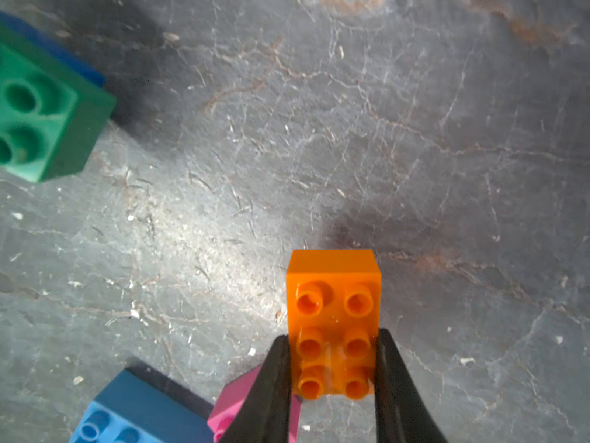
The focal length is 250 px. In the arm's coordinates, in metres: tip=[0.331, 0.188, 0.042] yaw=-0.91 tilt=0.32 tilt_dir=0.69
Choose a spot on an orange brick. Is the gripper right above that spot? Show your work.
Orange brick: pixel (332, 291)
Spot straight below the gripper: (328, 356)
Gap right in the image ≈ 0.001 m
Gap up in the image ≈ 0.029 m
Image right, in the arm's axes = (cos(yaw), sin(yaw)) = (cos(-0.91), sin(-0.91)) = (0.614, -0.790)
Image up, in the arm's axes = (-sin(yaw), cos(yaw)) = (0.790, 0.614)
Move = gap right * image right + gap up * image up = 0.001 * (0.614, -0.790) + 0.029 * (0.790, 0.614) = (0.024, 0.017) m
Goal = tip + move = (0.331, 0.188) + (0.024, 0.017) = (0.355, 0.205) m
Length of the move = sqrt(0.024^2 + 0.017^2) = 0.029 m
Lined up (within 0.02 m)? 0.029 >= 0.02, so no
